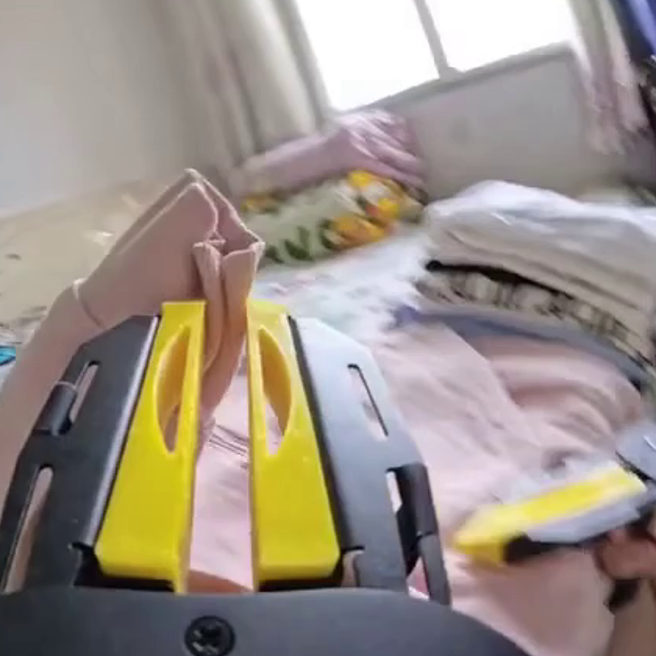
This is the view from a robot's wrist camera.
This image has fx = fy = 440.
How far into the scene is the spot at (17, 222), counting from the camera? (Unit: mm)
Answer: 2552 millimeters or so.
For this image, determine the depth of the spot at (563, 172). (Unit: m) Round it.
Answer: It's 2.23 meters away.
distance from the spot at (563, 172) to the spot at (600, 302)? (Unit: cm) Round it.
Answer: It comes to 180 centimeters.
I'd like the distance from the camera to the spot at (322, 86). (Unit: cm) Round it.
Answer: Its depth is about 319 centimeters.
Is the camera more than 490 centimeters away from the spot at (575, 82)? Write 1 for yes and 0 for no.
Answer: 0
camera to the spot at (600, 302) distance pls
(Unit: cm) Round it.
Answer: Looks like 81 centimeters.
